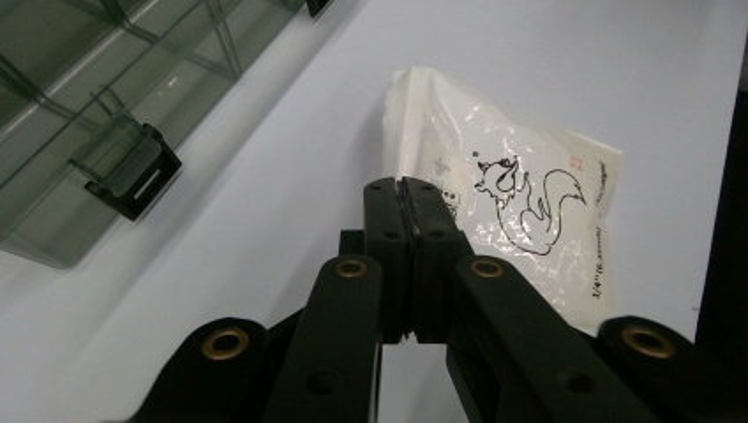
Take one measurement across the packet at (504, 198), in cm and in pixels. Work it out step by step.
True size ≈ 8.0 cm
Edge pixels: (383, 145), (607, 243)
Apparent size = √((607 - 383)² + (243 - 145)²) = 244 px
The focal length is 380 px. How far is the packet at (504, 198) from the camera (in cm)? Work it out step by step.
Distance = focal length · true size / apparent size = 380 · 8.0 / 244 = 12.5 cm
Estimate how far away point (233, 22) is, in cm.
14.2
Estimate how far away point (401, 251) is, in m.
0.083
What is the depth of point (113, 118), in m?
0.112
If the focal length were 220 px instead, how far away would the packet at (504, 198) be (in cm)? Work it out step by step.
Distance = focal length · true size / apparent size = 220 · 8.0 / 244 = 7.2 cm
